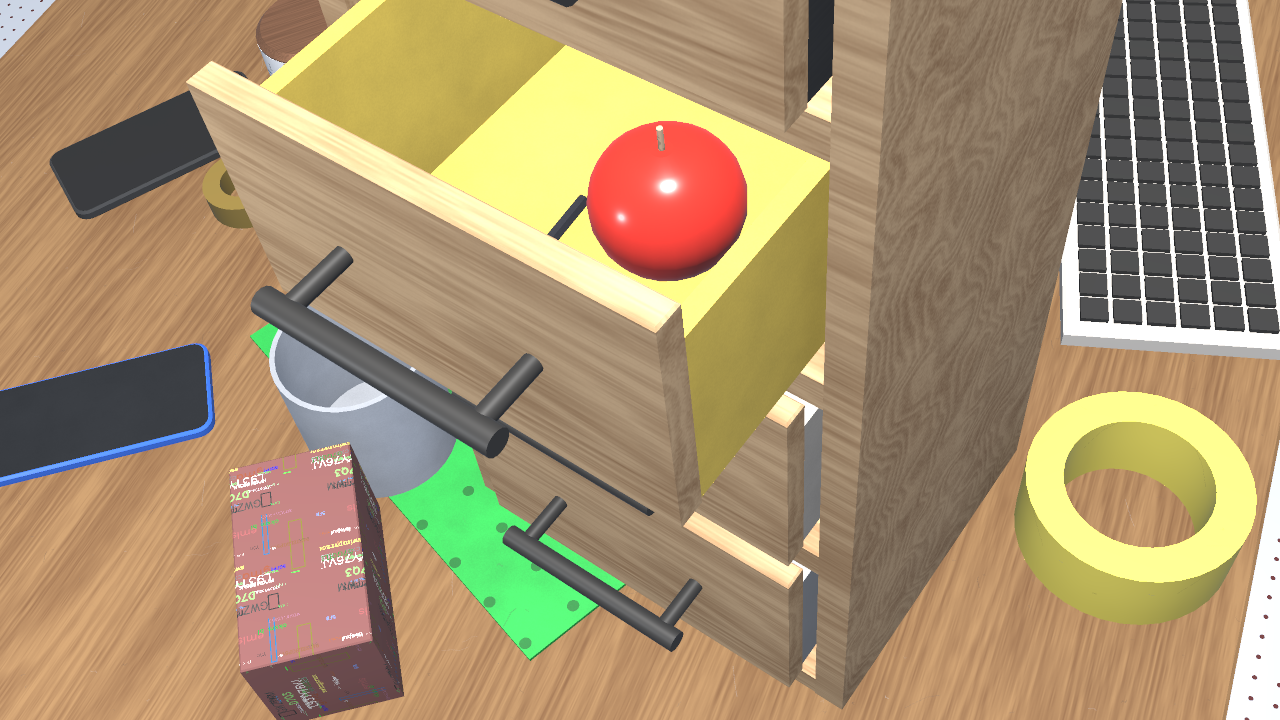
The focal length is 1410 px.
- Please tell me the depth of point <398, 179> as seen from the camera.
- Point <398, 179> sits 42.8 centimetres from the camera.
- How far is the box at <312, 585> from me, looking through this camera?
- The box at <312, 585> sits 71.1 centimetres from the camera.
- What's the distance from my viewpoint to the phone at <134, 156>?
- The camera is separated from the phone at <134, 156> by 99.8 centimetres.
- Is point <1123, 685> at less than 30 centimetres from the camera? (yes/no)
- no
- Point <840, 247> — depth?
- The range from the camera to point <840, 247> is 43.9 centimetres.
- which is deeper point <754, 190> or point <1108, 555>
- Of point <754, 190> and point <1108, 555>, the one sitting further away is point <1108, 555>.
